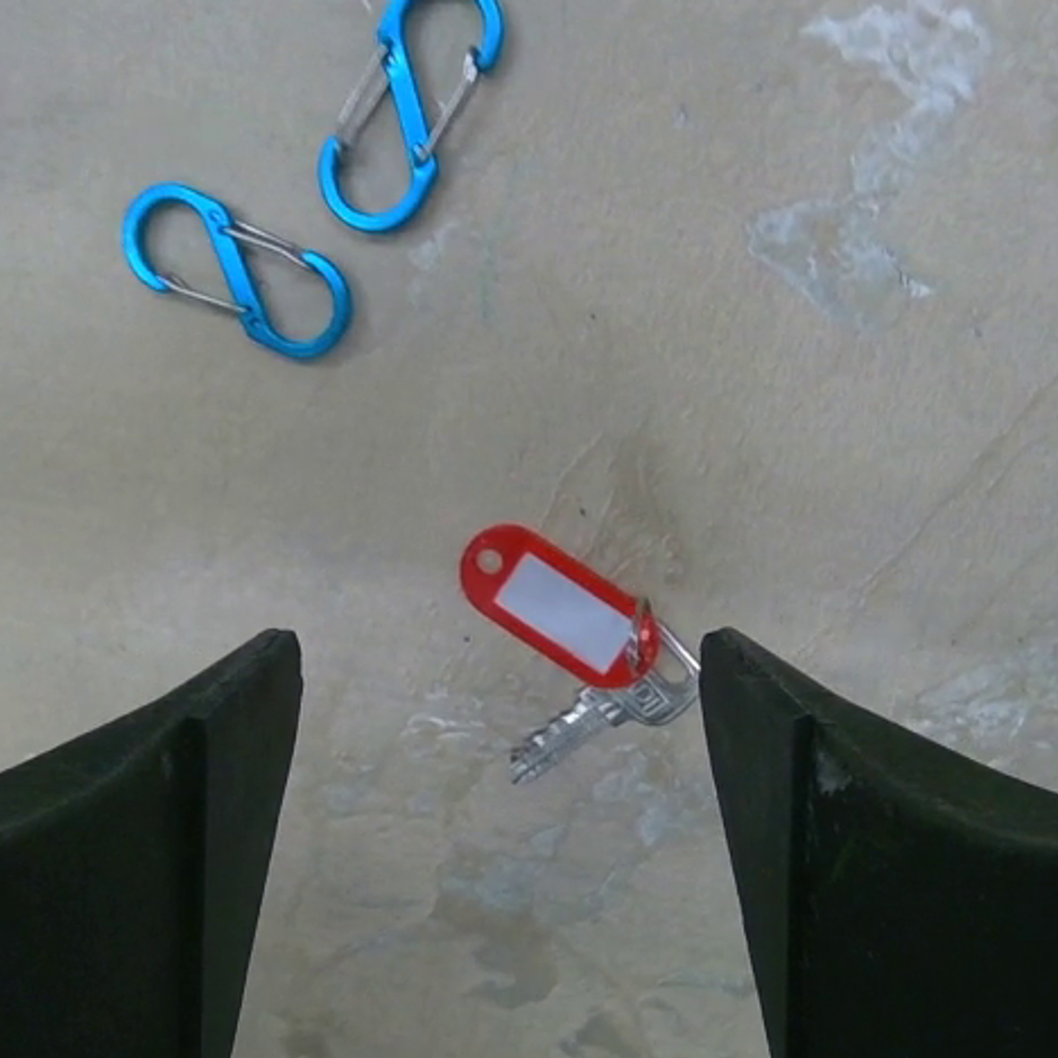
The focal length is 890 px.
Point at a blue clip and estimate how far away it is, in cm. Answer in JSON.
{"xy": [227, 236], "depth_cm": 18.4}
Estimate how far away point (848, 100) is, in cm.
16.8
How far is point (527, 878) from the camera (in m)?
0.222
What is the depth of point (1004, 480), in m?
0.182
